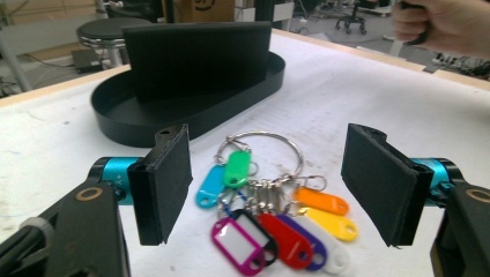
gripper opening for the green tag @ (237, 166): 2 centimetres
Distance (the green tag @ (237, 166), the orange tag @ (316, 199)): 7 centimetres
